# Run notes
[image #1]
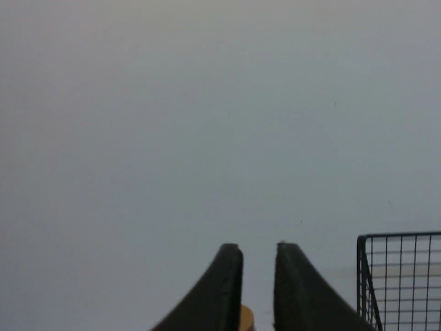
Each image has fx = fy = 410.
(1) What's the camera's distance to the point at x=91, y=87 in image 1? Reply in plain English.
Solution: 49.3 cm or so.
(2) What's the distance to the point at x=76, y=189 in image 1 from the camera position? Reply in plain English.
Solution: Somewhere near 53.2 cm.
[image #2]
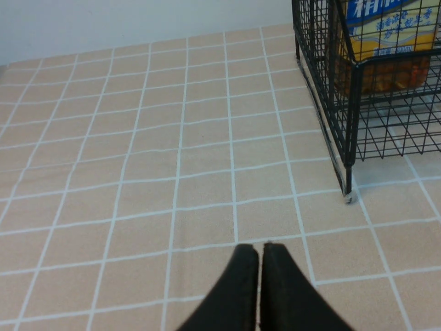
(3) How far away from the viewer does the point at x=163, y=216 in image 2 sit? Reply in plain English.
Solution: 35.5 cm from the camera.
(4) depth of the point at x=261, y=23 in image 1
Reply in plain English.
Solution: The point at x=261, y=23 in image 1 sits about 44.6 cm away.
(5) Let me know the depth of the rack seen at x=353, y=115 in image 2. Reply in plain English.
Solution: Depth: 28.5 cm.
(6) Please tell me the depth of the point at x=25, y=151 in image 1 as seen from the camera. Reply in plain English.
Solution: 52.4 cm, roughly.
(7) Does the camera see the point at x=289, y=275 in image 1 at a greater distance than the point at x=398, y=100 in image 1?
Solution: no
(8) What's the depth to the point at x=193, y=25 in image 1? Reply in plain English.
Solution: I'd estimate 45.7 cm.
